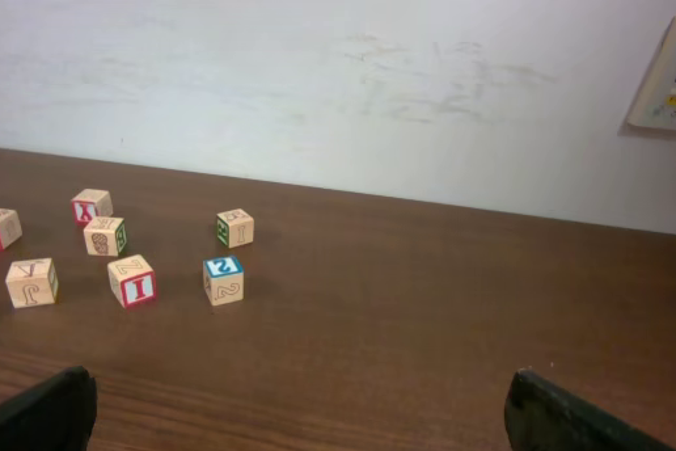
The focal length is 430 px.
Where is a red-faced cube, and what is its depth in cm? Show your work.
Position in the image: (132, 277)
Opposite edges: (126, 259), (139, 303)
Apparent size = √((139 - 126)² + (303 - 259)²) = 46 px
Physical size ≈ 4.1 cm
Depth = focal length · physical size / apparent size = 430 · 4.1 / 46 = 38.3 cm
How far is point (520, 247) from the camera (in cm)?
53.2
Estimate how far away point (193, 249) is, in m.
0.464
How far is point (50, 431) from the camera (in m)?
0.078
